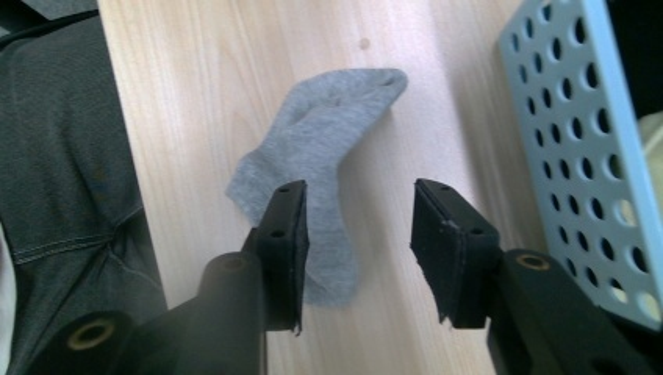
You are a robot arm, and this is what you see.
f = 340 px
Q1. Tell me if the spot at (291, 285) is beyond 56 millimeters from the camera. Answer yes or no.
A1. Yes

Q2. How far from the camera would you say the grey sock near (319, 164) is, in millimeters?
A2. 163 millimeters

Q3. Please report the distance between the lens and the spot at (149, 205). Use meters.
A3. 0.205 meters

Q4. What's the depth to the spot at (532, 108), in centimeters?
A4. 15.5 centimeters

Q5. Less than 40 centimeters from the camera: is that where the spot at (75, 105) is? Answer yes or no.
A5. Yes

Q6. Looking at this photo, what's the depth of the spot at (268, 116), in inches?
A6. 7.7 inches

